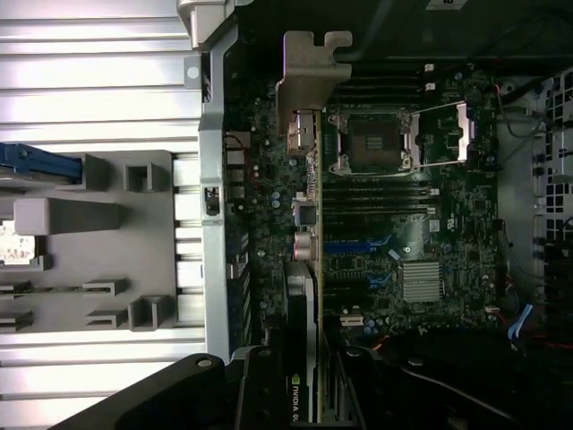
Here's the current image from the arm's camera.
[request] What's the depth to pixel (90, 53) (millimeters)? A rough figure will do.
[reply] Around 410 millimeters
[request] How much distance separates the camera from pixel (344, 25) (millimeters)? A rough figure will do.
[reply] Around 322 millimeters
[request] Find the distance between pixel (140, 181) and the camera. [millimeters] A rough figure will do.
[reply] Around 390 millimeters
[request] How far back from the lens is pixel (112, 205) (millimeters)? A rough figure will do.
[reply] Around 393 millimeters
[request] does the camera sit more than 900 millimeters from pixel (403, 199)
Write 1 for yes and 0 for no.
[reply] 0
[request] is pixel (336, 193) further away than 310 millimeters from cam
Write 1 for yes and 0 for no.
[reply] 1
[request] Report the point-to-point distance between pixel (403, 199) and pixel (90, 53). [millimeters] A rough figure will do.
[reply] Around 402 millimeters
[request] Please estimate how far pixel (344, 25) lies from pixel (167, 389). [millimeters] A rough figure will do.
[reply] Around 334 millimeters
